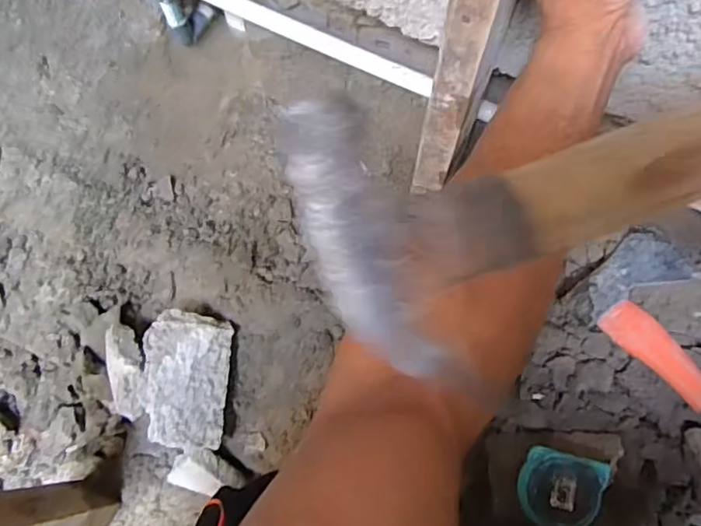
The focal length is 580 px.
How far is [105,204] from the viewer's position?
758 millimetres

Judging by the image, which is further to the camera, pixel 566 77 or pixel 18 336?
pixel 18 336

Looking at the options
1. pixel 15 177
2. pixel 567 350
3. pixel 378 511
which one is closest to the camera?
pixel 378 511

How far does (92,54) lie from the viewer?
0.85 meters

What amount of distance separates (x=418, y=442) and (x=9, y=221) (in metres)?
0.70

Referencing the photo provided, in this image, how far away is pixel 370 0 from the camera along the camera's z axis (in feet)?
1.92

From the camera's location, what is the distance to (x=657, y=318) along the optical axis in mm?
666

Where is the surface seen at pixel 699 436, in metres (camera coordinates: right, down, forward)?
(0.359, 0.178, 0.601)

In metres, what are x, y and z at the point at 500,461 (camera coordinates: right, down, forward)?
(0.161, 0.213, 0.629)

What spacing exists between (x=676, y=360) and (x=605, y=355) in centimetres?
7.3

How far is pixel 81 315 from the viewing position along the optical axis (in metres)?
0.71

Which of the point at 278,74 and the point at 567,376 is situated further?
the point at 278,74

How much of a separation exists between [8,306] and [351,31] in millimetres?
547

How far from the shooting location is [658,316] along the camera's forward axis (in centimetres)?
66.5

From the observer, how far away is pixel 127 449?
710mm

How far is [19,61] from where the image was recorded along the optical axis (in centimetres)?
84.0

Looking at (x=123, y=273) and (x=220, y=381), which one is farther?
(x=123, y=273)

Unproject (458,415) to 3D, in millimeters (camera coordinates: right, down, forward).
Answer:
(55, 78, 299)

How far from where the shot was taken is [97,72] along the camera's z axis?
84.3cm

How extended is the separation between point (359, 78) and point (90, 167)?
1.252ft

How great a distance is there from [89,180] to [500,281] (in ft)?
2.10

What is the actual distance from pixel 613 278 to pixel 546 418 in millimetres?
180

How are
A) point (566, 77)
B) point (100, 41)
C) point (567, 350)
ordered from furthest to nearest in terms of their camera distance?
point (100, 41), point (567, 350), point (566, 77)
